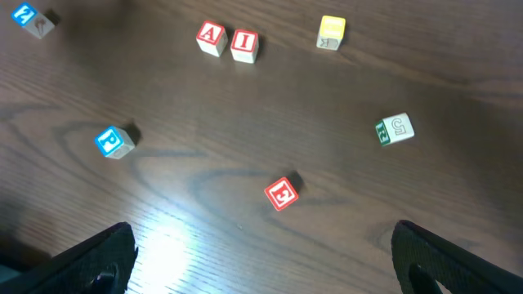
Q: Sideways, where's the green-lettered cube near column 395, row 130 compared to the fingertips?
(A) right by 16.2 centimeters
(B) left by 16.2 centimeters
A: (A)
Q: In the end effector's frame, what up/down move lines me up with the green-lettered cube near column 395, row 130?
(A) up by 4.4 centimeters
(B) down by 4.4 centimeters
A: (B)
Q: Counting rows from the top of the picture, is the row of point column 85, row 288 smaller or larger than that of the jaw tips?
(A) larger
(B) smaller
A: (A)
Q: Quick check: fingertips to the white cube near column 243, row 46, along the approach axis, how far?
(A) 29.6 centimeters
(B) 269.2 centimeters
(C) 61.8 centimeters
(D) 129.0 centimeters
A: (A)
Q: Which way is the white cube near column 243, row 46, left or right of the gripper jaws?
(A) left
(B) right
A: (A)
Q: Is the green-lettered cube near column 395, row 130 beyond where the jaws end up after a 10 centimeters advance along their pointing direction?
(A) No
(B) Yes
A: (B)
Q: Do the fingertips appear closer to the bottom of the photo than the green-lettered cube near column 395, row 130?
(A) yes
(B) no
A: (A)
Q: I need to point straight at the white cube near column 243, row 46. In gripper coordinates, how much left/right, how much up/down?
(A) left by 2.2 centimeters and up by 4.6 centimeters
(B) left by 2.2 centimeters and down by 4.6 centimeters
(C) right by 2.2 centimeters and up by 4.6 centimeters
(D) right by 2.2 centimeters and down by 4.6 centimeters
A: (A)
